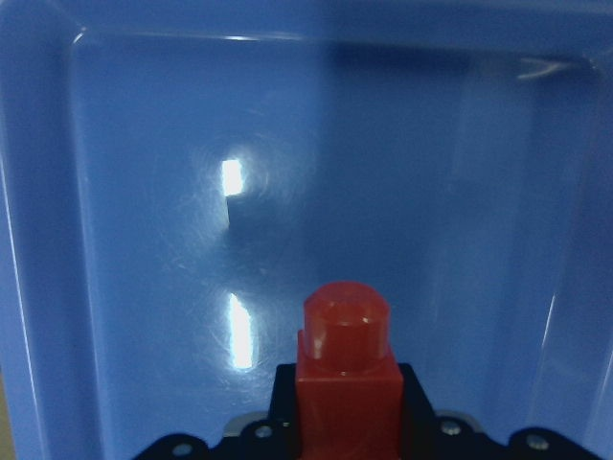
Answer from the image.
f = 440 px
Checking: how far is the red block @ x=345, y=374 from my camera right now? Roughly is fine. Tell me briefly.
About 13 cm from the camera.

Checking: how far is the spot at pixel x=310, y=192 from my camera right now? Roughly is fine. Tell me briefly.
About 19 cm from the camera.

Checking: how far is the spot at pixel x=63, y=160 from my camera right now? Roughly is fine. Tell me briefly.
About 18 cm from the camera.

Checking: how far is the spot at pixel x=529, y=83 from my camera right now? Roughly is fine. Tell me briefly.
About 18 cm from the camera.

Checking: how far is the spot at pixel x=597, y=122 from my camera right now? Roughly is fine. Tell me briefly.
About 18 cm from the camera.

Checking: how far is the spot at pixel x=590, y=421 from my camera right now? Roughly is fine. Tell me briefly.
About 20 cm from the camera.

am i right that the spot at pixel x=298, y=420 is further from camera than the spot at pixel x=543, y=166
No

